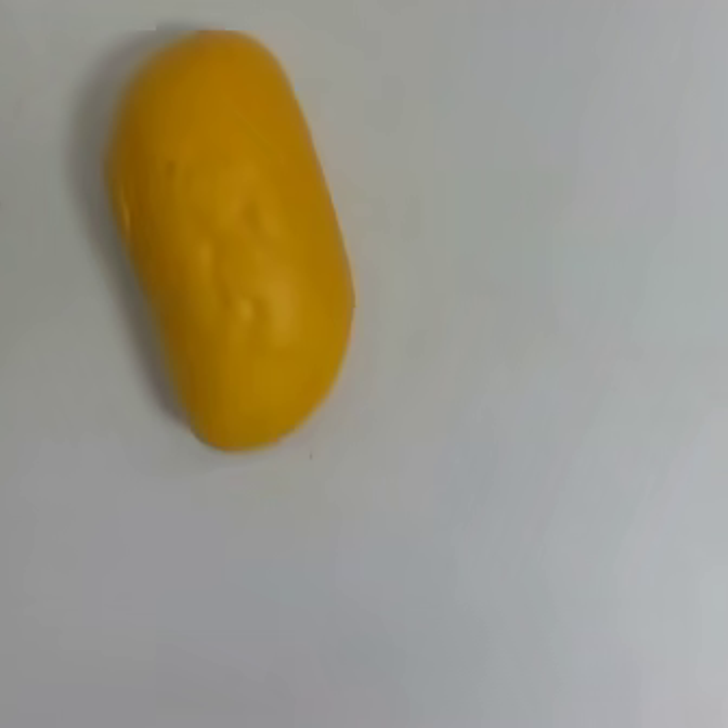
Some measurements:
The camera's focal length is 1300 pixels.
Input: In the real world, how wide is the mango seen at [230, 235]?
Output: 5.8 cm
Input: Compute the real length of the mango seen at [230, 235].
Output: 11.4 cm
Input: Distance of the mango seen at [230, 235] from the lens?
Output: 35.2 cm
